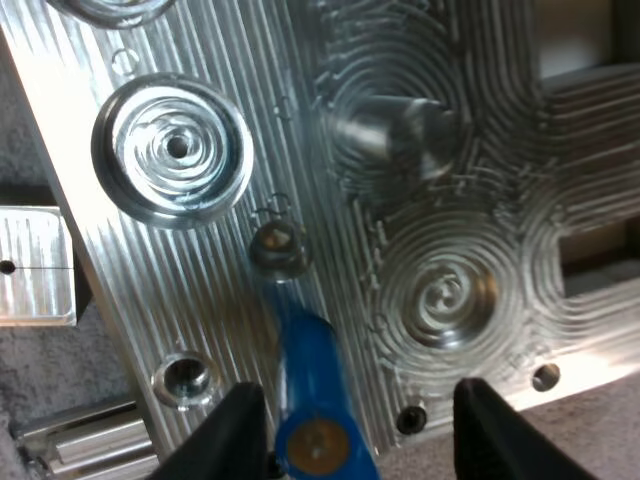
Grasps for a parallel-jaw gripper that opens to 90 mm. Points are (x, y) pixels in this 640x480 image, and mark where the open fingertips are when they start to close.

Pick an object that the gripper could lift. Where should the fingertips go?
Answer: [[355, 197], [417, 52]]

